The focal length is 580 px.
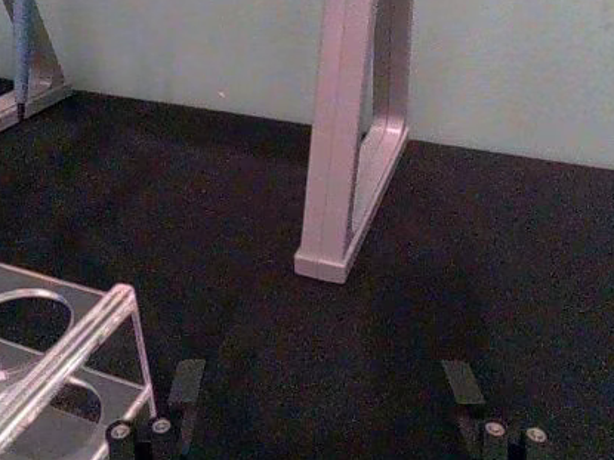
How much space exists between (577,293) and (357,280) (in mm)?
103

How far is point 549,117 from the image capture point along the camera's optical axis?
15.08 inches

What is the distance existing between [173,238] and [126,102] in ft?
0.680

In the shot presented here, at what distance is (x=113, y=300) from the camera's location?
150 millimetres

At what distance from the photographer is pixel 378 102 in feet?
1.238

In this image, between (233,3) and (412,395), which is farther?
(233,3)

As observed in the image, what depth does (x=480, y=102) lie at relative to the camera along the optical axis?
39.3 centimetres

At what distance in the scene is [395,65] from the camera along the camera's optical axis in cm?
35.9

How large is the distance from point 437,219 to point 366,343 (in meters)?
0.108

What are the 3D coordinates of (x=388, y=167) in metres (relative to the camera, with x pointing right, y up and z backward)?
(0.049, 0.038, -0.354)

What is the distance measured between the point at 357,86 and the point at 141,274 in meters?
0.135

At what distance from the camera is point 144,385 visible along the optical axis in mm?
175

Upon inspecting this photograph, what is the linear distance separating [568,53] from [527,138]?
62mm

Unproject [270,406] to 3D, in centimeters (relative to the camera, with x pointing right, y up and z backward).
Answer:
(-1.4, -6.5, -21.9)

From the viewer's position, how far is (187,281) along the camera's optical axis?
0.907ft

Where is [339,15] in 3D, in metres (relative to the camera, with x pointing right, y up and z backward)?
(0.014, 0.089, -0.237)

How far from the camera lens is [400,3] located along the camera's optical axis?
322 mm

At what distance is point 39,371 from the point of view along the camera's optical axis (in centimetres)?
13.2

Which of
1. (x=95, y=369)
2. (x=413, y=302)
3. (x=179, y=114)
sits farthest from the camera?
(x=179, y=114)

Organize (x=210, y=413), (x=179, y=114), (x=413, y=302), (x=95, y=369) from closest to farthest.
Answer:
(x=95, y=369) < (x=210, y=413) < (x=413, y=302) < (x=179, y=114)

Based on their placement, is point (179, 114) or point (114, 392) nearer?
point (114, 392)

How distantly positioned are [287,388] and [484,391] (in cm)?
7.5

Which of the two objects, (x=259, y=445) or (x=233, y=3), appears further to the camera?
(x=233, y=3)
